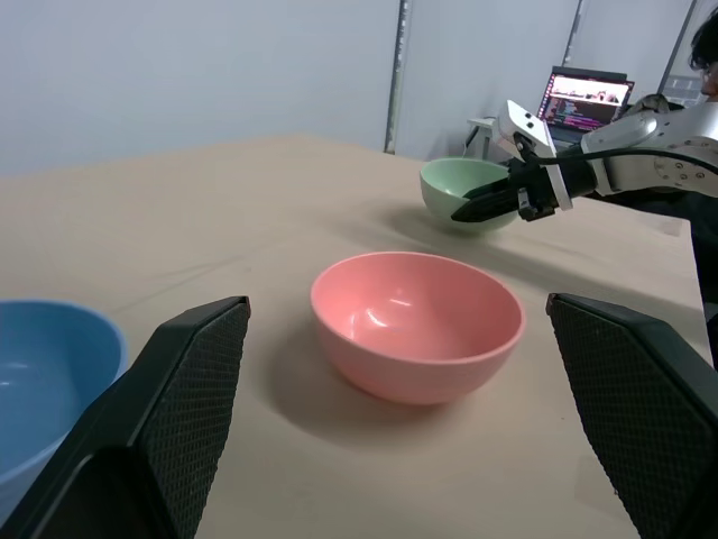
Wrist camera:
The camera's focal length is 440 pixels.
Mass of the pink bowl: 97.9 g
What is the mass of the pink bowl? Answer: The pink bowl has a mass of 97.9 g.
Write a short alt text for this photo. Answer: A robot gripper's view of colourful bowls on a beige table, with another robot arm reaching in from the right.
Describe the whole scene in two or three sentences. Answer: A pink bowl sits on a beige tabletop between the two dark jaws of a gripper, with part of a blue bowl at the left edge. Farther back, another robot arm reaches its black gripper to a light green bowl. Behind the table are pale wall panels, an open laptop and part of a person at the right edge.
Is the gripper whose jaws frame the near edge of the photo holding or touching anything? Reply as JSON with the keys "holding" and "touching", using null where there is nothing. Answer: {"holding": null, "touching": null}
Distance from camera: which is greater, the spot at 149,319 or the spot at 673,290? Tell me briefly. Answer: Farther: the spot at 673,290
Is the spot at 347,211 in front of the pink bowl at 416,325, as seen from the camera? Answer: no
